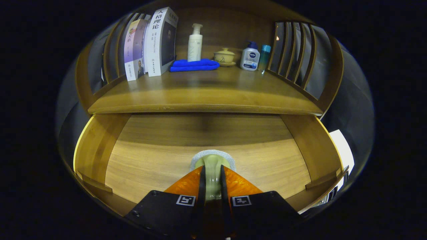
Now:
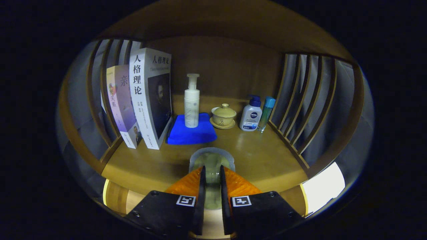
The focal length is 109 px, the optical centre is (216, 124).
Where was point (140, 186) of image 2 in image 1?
[131, 99]
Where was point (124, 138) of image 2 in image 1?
[127, 70]
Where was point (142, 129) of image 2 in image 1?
[149, 54]
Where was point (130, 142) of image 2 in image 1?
[132, 73]
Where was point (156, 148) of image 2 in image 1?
[158, 74]
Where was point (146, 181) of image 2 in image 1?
[139, 94]
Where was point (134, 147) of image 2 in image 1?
[134, 79]
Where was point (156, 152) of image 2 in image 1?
[157, 79]
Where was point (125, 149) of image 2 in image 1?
[124, 83]
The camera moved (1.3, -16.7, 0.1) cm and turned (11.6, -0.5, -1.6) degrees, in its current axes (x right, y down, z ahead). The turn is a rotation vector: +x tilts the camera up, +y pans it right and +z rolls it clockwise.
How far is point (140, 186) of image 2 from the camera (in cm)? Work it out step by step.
In image 1: (131, 99)
Lens distortion: too large to triangulate
Depth: about 14.6 cm
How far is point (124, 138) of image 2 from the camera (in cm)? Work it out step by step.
In image 1: (127, 70)
Lens distortion: too large to triangulate
Depth: about 20.5 cm
